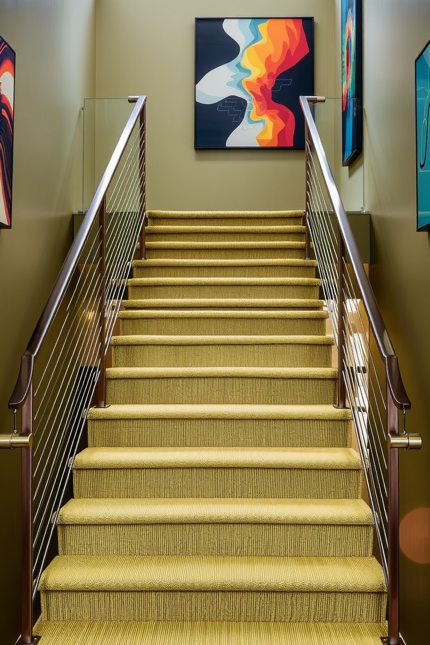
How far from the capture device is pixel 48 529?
249 centimetres

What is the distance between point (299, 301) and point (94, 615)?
1.97 m

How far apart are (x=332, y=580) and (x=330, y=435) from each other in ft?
2.44

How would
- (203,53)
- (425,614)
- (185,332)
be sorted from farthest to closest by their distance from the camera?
(203,53), (185,332), (425,614)

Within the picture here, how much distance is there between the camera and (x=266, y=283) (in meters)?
3.79

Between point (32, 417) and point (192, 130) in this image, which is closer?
point (32, 417)

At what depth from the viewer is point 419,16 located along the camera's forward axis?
8.95 ft

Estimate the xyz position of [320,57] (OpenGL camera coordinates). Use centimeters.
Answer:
(94, 236, -571)

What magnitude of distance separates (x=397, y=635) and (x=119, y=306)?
7.32ft

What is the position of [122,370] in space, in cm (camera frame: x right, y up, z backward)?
(-43, -23, -306)

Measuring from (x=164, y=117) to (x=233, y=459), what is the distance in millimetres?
3996

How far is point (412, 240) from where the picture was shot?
2.87 meters

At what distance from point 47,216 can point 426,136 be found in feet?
6.35

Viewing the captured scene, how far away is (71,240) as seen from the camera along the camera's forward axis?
400 cm

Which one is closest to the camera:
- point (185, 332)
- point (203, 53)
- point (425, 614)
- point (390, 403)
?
point (390, 403)

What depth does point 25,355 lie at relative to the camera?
209 cm

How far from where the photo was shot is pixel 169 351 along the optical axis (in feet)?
10.8

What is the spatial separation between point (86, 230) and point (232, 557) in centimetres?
143

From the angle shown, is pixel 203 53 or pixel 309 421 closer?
pixel 309 421

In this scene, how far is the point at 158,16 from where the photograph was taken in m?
5.74

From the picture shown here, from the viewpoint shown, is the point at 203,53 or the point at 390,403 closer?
the point at 390,403

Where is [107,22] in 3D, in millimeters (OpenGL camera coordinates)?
(-962, 2677, -5710)

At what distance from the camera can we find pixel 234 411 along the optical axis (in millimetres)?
2816
